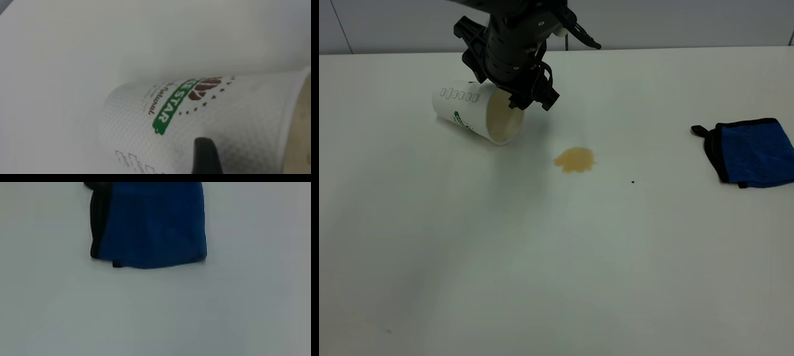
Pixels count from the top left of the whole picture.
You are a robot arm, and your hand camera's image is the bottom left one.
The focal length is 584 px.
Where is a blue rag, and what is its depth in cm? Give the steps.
Pixel: (152, 218)
Opposite edges: (91, 222), (204, 217)
Span in pixels = √((204 - 91)² + (222 - 217)²) = 113 px
Physical span ≈ 11.4 cm
Depth = focal length × physical span / span in pixels = 584 × 11.4 / 113 = 58.9 cm
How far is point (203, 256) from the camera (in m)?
0.564
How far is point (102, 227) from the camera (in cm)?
58.7
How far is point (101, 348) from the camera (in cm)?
53.2
